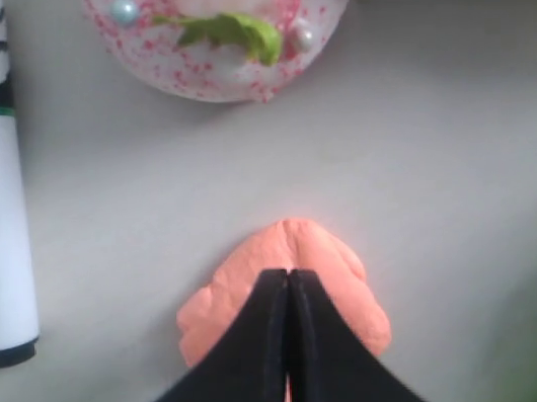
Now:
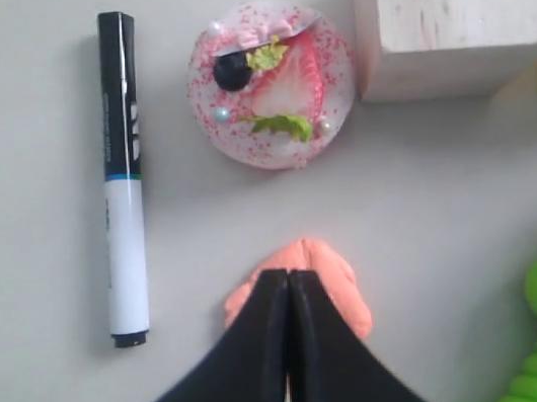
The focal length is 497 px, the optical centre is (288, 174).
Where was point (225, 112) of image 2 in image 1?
[130, 8]
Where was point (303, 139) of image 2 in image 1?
[266, 59]
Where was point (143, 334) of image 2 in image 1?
[30, 346]
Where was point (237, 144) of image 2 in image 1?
[155, 65]
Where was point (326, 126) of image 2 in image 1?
[307, 36]
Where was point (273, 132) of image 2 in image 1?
[214, 44]
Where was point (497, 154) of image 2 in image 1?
out of view
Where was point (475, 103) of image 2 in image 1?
[532, 4]
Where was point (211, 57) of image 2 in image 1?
out of view
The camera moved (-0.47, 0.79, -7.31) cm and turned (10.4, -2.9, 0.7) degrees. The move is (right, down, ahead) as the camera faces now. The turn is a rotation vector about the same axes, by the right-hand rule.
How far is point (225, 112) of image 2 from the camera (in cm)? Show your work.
Same point in image 1: (130, 8)
Lens distortion: small
Without the rotation = (130, 8) rotated by (-10.4, 2.9, -0.7) degrees = (162, 107)
Shift in x = 162 - 225 = -63 px
Pixels from centre = 162 - 288 = -126 px
Depth = (focal length * move right - pixels from centre * move ahead) / shift = (497 * (-0.47) - (-126) * (-7.31)) / (-63) = (-233.59 - 921.06) / (-63) = -1154.65 / (-63) = 18.3 cm
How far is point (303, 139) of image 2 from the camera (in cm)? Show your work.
Same point in image 1: (266, 59)
Lens distortion: small
Without the rotation = (266, 59) rotated by (-10.4, 2.9, -0.7) degrees = (291, 151)
Shift in x = 291 - 303 = -12 px
Pixels from centre = 291 - 288 = 3 px
Depth = (focal length * move right - pixels from centre * move ahead) / shift = (497 * (-0.47) - 3 * (-7.31)) / (-12) = (-233.59 - (-21.93)) / (-12) = -211.66 / (-12) = 17.6 cm
